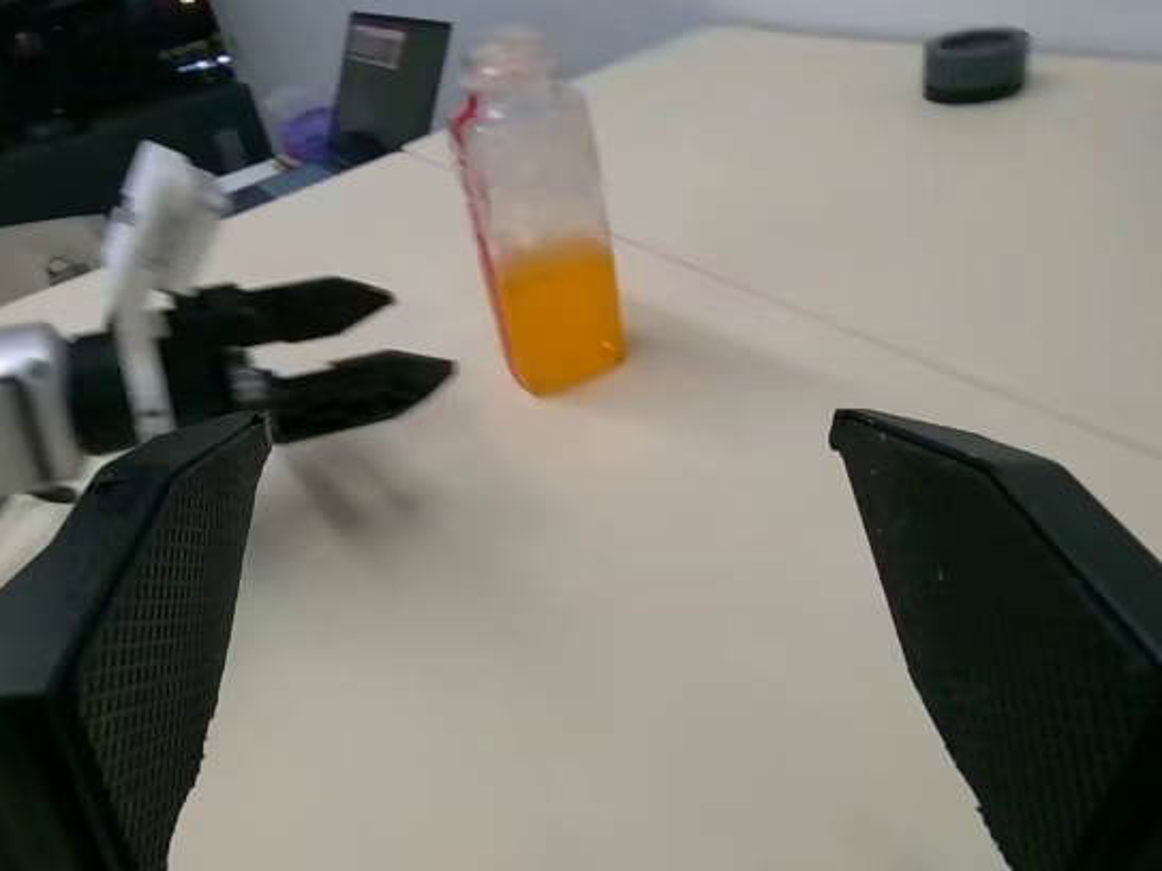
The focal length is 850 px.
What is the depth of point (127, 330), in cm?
30.3
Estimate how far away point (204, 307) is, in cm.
32.4
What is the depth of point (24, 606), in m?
0.061
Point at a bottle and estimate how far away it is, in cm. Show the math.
Pixel: (523, 127)
Edges: (498, 33), (581, 381)
Apparent span = sqrt((581 - 498)^2 + (381 - 33)^2) = 358 px
Actual span: about 15.7 cm
Distance from the camera = focal length * actual span / apparent span = 850 * 15.7 / 358 = 37.3 cm
